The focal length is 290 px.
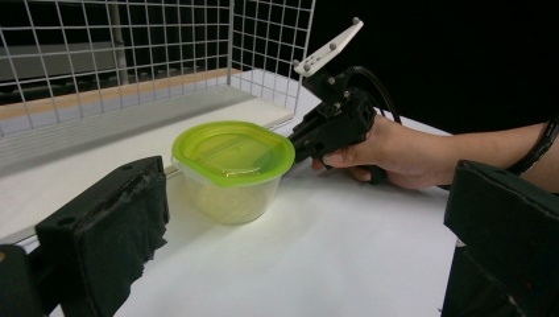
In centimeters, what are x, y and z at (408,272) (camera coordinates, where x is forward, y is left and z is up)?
(24.2, -11.1, -9.8)

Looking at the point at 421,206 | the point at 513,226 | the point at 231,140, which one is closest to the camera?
the point at 513,226

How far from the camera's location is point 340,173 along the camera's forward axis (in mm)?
361

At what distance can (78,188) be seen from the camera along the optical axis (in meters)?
0.250

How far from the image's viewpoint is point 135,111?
0.390 m

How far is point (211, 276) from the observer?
21.2cm

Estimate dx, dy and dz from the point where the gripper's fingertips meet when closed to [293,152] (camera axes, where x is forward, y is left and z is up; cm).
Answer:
(14.6, -0.3, 1.2)

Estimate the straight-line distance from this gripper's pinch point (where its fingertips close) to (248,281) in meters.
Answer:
0.137

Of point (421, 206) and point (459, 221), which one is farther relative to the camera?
point (421, 206)

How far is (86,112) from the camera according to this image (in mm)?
378

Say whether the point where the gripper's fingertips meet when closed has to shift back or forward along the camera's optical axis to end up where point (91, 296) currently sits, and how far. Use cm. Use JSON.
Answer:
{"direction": "back", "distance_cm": 5.3}

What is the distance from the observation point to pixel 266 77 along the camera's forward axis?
2.106 feet

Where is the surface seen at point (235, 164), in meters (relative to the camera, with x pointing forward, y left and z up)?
(0.247, 0.037, -0.006)

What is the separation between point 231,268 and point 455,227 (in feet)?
0.573

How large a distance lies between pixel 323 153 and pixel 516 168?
19.1cm

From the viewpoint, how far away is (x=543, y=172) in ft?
0.928

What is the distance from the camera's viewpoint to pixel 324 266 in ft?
0.774

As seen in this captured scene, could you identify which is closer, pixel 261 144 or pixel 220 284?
pixel 220 284

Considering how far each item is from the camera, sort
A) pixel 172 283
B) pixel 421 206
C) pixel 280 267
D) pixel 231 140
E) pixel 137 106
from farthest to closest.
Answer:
pixel 137 106
pixel 421 206
pixel 231 140
pixel 280 267
pixel 172 283

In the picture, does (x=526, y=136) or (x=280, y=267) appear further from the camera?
(x=526, y=136)

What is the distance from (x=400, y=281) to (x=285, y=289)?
0.097 meters

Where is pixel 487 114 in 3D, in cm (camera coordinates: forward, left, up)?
(59.2, -43.7, 9.1)

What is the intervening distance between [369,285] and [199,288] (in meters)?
0.131

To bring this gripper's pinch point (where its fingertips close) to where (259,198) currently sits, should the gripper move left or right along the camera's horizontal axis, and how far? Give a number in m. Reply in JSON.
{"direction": "left", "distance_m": 0.027}

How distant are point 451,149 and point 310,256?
0.601 feet

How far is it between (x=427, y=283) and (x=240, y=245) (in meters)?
0.159

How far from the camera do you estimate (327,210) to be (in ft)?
0.973
